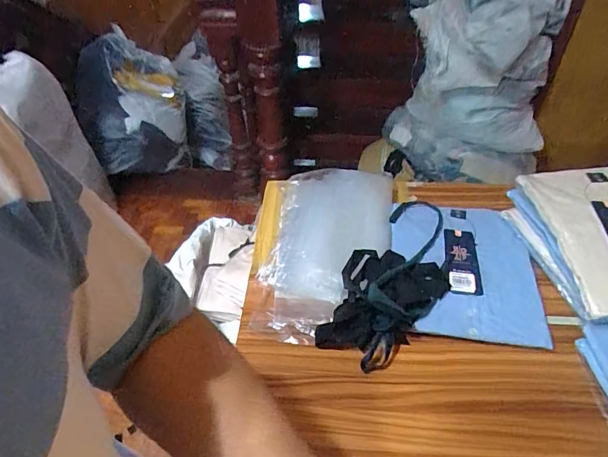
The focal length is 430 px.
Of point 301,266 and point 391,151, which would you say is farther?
point 391,151

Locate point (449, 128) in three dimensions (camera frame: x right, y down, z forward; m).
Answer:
(0.494, -0.338, 1.465)

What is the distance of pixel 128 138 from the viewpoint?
6.254 ft

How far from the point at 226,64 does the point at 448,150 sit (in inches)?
32.93

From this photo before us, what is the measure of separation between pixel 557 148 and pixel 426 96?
1.546 ft

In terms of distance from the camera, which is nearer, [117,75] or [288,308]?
[288,308]

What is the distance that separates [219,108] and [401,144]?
1100 millimetres

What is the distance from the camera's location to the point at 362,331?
0.58 metres

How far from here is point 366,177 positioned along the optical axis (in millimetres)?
742

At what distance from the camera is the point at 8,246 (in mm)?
190

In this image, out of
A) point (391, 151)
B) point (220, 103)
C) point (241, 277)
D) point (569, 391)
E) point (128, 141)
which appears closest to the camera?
point (569, 391)

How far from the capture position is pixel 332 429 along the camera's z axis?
516 millimetres

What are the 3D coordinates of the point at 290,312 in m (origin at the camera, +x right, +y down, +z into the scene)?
(-0.019, 0.121, 0.624)

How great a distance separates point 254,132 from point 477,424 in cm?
146.3

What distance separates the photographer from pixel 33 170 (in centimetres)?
21.5

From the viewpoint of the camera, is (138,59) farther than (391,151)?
Yes

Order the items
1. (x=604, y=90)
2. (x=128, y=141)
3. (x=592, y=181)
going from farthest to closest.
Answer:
(x=128, y=141) > (x=604, y=90) > (x=592, y=181)

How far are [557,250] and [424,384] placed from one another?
0.924ft

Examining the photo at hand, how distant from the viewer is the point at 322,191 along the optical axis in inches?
29.51

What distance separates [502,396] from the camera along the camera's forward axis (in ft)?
1.76

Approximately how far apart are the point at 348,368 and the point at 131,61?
5.837 ft

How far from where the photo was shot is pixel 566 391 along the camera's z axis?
21.08 inches

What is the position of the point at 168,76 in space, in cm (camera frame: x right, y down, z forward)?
(-63.6, -71.2, 202.7)
